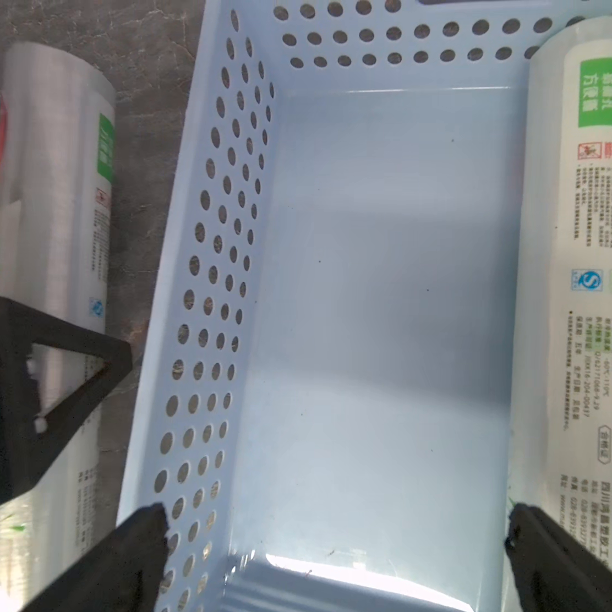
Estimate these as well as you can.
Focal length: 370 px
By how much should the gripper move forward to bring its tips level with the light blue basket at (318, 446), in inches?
The light blue basket is 3.8 in ahead.
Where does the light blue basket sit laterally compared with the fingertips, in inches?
Looks like 0.4 in to the left.
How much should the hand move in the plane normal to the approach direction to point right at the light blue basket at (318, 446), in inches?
It's 0.4 in to the left and 2.6 in down.
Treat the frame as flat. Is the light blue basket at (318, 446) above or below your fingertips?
The light blue basket at (318, 446) appears above the fingertips in the frame.
